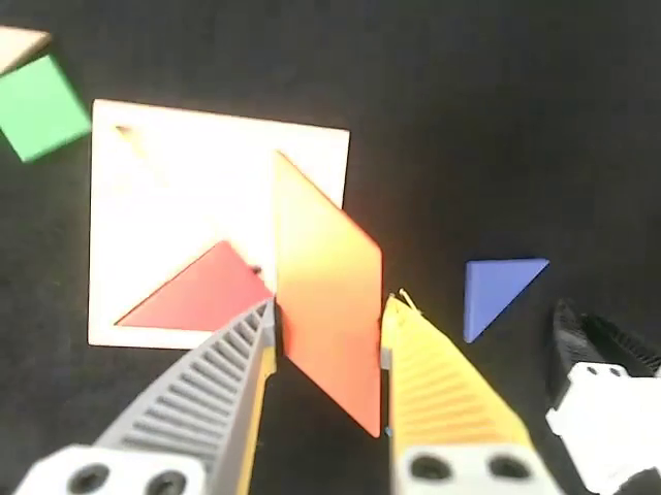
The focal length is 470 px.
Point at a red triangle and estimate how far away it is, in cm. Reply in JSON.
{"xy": [219, 288], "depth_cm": 25.3}
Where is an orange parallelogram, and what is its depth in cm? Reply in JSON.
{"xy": [328, 268], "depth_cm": 12.8}
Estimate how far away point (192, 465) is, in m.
0.072
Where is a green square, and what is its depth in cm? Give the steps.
Position in the image: (42, 112)
Edge pixels: (18, 69), (57, 148)
Span in the image = sqrt((57 - 18)**2 + (148 - 69)**2) = 88 px
Physical span ~ 4.0 cm
Distance = focal length * physical span / span in the image = 470 * 4.0 / 88 = 21.4 cm
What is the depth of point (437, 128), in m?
0.265
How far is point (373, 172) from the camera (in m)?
0.263
